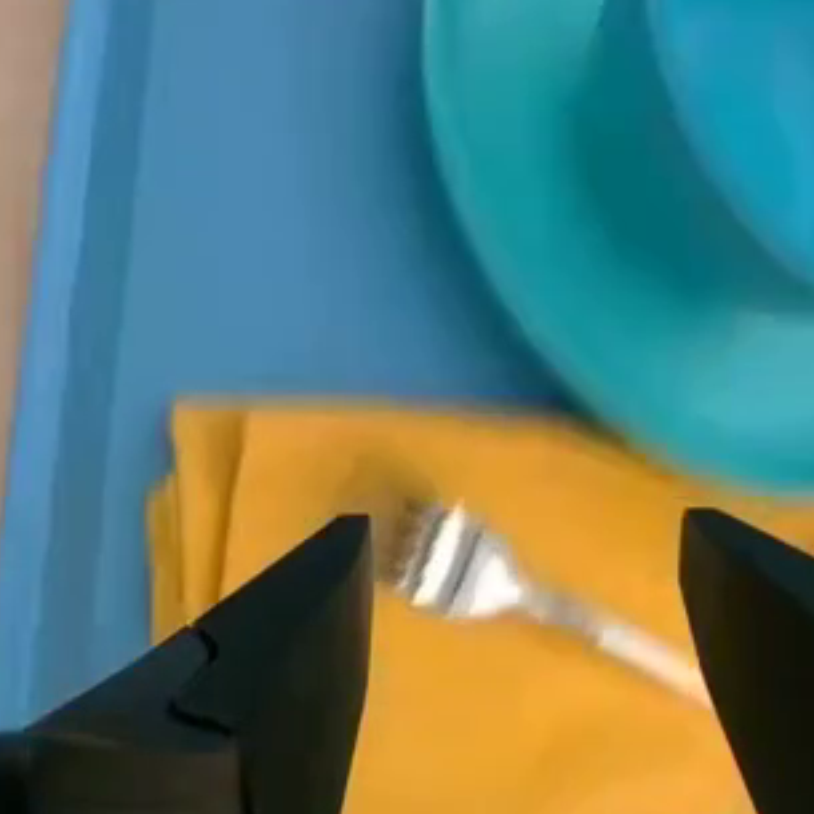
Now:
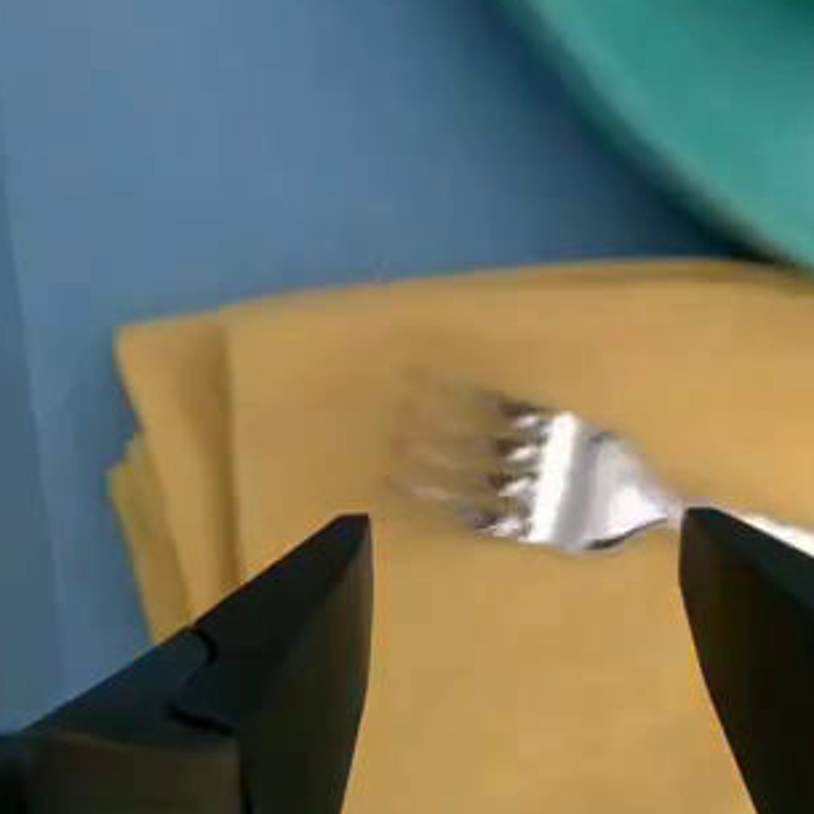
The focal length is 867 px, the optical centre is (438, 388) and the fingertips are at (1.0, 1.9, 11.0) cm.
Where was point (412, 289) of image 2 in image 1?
[369, 407]
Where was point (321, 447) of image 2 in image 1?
[291, 507]
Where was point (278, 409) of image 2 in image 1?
[268, 474]
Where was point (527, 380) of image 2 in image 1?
[435, 488]
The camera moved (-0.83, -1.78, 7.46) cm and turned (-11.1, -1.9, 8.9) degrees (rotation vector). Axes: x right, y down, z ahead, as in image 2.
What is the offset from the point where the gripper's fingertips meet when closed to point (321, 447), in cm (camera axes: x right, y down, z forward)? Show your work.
In image 1: (291, 507)
Lens distortion: small
With the camera's turn undone = (291, 507) rotated by (11.1, 1.9, -8.9) degrees = (329, 357)
Parallax in y = 357 - 447 = -90 px
Pixels from centre = 357 - 388 = -31 px
Depth = (focal length * move down - pixels from centre * move ahead) / parallax = (867 * (-1.78) - (-31) * 7.46) / (-90) = (-1543.26 - (-231.26)) / (-90) = -1312 / (-90) = 14.6 cm
Right of the camera = (x - centre x) * depth / focal length = (321 - 438) * 14.6 / 867 = -2.0 cm
Down from the camera = (y - centre y) * depth / focal length = (447 - 388) * 14.6 / 867 = 1.0 cm
Offset = (right, down, depth) - fingertips = (-2.0, 1.0, 14.6) - (1.0, 1.9, 11.0) = (-3.0, -0.9, 3.6) cm
Between the fingers? no
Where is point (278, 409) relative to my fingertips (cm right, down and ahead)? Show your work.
In image 1: (268, 474)
Lens distortion: small
With the camera's turn undone = (268, 474) rotated by (11.1, 1.9, -8.9) degrees = (300, 329)
Parallax in y = 329 - 409 = -80 px
Pixels from centre = 329 - 388 = -59 px
Depth = (focal length * move down - pixels from centre * move ahead) / parallax = (867 * (-1.78) - (-59) * 7.46) / (-80) = (-1543.26 - (-440.14)) / (-80) = -1103.12 / (-80) = 13.8 cm
Right of the camera = (x - centre x) * depth / focal length = (278 - 438) * 13.8 / 867 = -2.5 cm
Down from the camera = (y - centre y) * depth / focal length = (409 - 388) * 13.8 / 867 = 0.3 cm
Offset = (right, down, depth) - fingertips = (-2.5, 0.3, 13.8) - (1.0, 1.9, 11.0) = (-3.5, -1.6, 2.8) cm
Between the fingers? no
